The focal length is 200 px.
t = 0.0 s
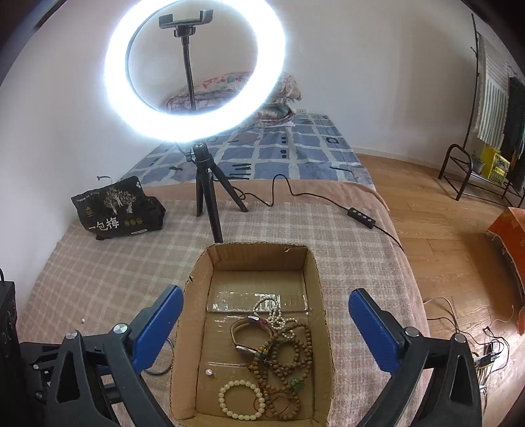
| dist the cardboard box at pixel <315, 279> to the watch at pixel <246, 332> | 12.4 cm |
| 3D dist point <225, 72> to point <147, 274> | 146.0 cm |
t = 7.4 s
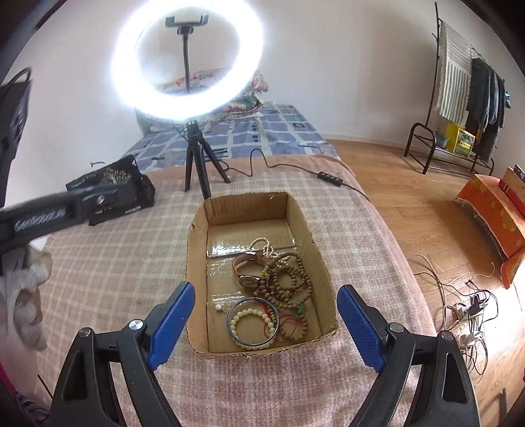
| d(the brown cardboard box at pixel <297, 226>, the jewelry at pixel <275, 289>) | 11.7 cm |
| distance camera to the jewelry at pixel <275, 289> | 27.9 cm |
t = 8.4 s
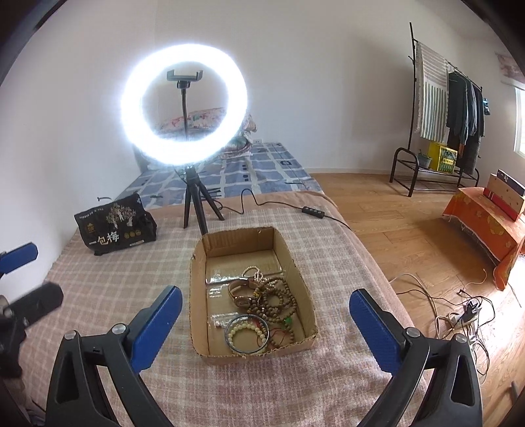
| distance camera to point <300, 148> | 171.3 cm |
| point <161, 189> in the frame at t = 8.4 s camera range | 85.1 cm |
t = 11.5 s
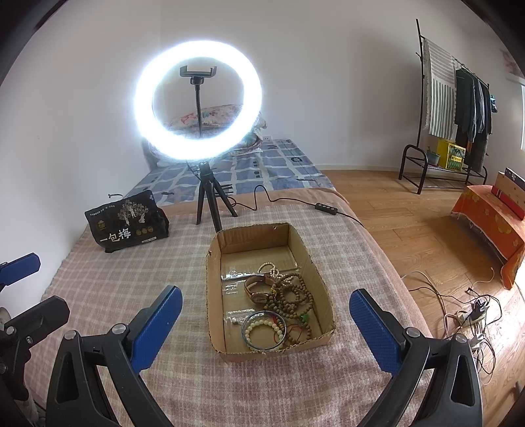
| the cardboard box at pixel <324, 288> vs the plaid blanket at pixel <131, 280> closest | The cardboard box |
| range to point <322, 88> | 136.4 cm |
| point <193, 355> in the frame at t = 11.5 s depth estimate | 26.3 cm |
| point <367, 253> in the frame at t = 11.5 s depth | 42.3 cm |
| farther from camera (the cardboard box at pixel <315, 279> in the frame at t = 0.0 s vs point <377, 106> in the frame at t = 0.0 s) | Point <377, 106> in the frame at t = 0.0 s |
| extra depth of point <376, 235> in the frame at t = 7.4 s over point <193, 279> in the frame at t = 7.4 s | 10.4 cm |
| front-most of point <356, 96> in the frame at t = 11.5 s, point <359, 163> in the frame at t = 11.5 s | Point <356, 96> in the frame at t = 11.5 s |
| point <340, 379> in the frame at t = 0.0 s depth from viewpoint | 20.4 cm |
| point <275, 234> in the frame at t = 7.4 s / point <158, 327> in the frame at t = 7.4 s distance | 30.7 cm |
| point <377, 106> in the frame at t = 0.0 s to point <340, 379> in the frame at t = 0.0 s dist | 171.9 cm |
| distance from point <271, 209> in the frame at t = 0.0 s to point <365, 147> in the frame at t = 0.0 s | 146.3 cm |
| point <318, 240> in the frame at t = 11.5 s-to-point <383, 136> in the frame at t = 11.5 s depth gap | 113.6 cm |
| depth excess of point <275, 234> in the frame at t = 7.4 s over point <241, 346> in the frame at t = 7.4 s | 14.2 cm |
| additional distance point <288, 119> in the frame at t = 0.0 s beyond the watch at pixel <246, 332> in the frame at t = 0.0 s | 71.9 cm |
